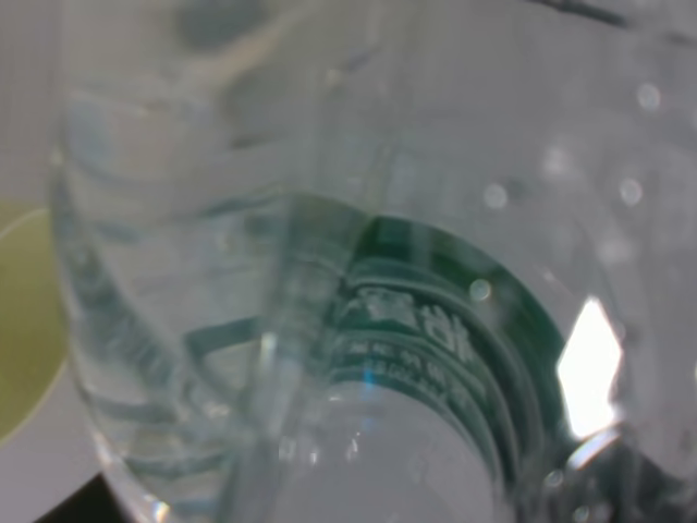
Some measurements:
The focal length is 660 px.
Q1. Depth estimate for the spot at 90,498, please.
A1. approx. 8.3 cm

